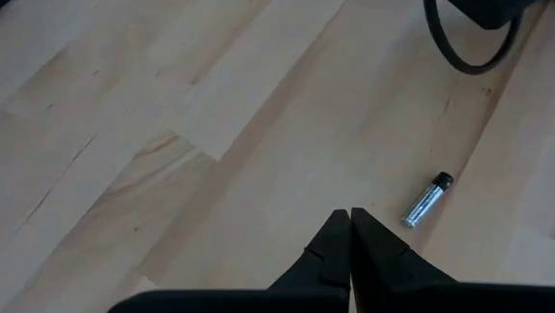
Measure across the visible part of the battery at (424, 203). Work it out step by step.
Actual size ≈ 4.4 cm
Opposite edges: (405, 226), (448, 175)
Size in the image = √((448 - 405)² + (226 - 175)²) = 67 px
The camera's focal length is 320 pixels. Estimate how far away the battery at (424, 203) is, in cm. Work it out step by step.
Distance from the camera = focal length × actual size / size in the image = 320 × 4.4 / 67 = 21.0 cm
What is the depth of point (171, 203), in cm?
19.5
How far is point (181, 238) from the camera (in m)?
0.190
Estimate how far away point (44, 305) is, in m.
0.175
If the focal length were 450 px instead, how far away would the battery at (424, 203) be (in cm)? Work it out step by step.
Distance from the camera = focal length × actual size / size in the image = 450 × 4.4 / 67 = 29.6 cm
